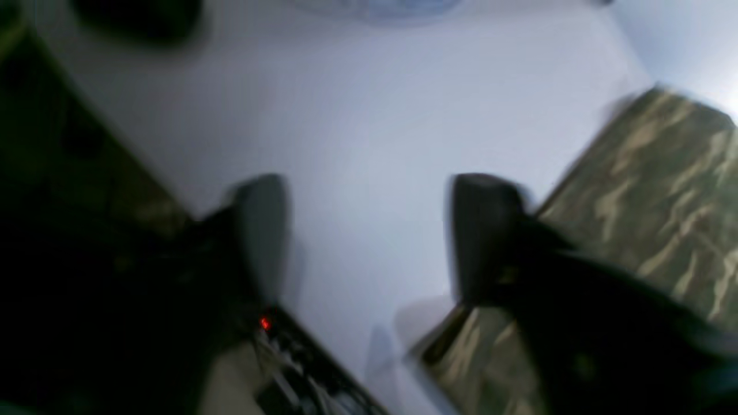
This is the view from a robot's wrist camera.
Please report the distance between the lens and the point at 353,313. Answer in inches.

8.7 inches

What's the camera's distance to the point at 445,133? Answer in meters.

0.263 meters

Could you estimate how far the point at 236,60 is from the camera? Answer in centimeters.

25.4 centimeters

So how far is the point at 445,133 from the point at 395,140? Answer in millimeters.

44 millimeters

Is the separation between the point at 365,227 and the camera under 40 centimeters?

yes

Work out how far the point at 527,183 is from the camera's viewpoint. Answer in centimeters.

25.8 centimeters

